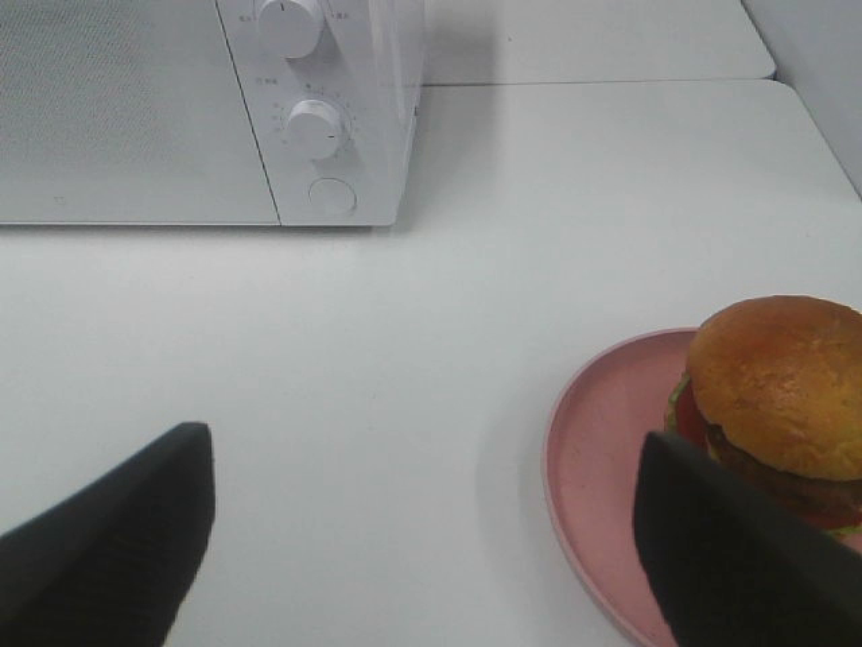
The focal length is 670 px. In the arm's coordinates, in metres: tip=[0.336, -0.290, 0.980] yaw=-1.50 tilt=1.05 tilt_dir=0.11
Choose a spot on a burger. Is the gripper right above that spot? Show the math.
Burger: pixel (781, 398)
Spot straight below the gripper: below the picture
Gap right in the picture ≈ 0.132 m
Gap up in the picture ≈ 0.084 m
Picture right, in the arm's axes = (cos(yaw), sin(yaw)) = (cos(-1.50), sin(-1.50)) = (0.071, -0.997)
Picture up, in the arm's axes = (-sin(yaw), cos(yaw)) = (0.997, 0.071)
Move = gap right × picture right + gap up × picture up = 0.132 × (0.071, -0.997) + 0.084 × (0.997, 0.071) = (0.093, -0.126) m
New position = tip + move = (0.336, -0.290) + (0.093, -0.126) = (0.429, -0.416) m
Length of the move = √(0.093² + (-0.126)²) = 0.157 m
Lined up (within 0.02 m)? 0.157 ≥ 0.02, so no
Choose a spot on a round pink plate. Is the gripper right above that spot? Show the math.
Round pink plate: pixel (608, 453)
Spot straight below the gripper: below the picture
Gap right in the picture ≈ 0.087 m
Gap up in the picture ≈ 0.114 m
Picture right, in the arm's axes = (cos(yaw), sin(yaw)) = (cos(-1.50), sin(-1.50)) = (0.071, -0.997)
Picture up, in the arm's axes = (-sin(yaw), cos(yaw)) = (0.997, 0.071)
Move = gap right × picture right + gap up × picture up = 0.087 × (0.071, -0.997) + 0.114 × (0.997, 0.071) = (0.120, -0.079) m
New position = tip + move = (0.336, -0.290) + (0.120, -0.079) = (0.456, -0.369) m
Length of the move = √(0.120² + (-0.079)²) = 0.144 m
Lined up (within 0.02 m)? 0.144 ≥ 0.02, so no
